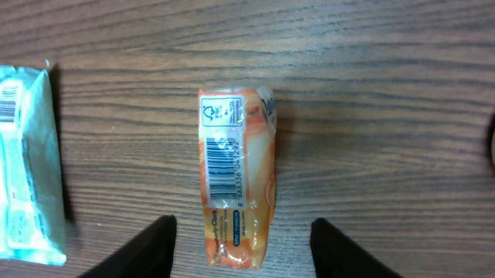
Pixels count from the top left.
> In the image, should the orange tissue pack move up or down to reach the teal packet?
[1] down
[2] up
1
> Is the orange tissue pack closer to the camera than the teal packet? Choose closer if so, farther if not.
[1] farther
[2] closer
2
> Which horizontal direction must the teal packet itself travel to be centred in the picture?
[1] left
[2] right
2
